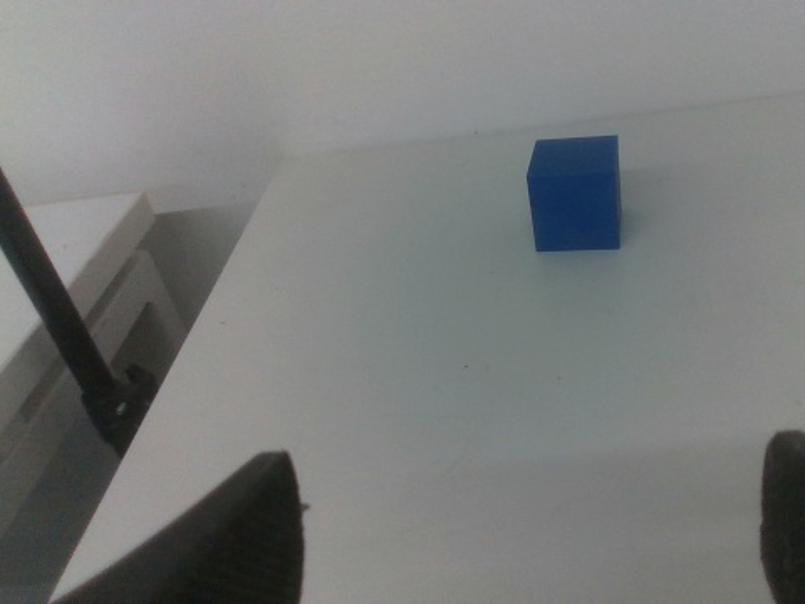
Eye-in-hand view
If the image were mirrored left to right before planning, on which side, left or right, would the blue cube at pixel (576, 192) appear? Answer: Left.
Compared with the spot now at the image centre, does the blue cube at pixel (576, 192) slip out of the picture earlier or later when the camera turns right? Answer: Later.
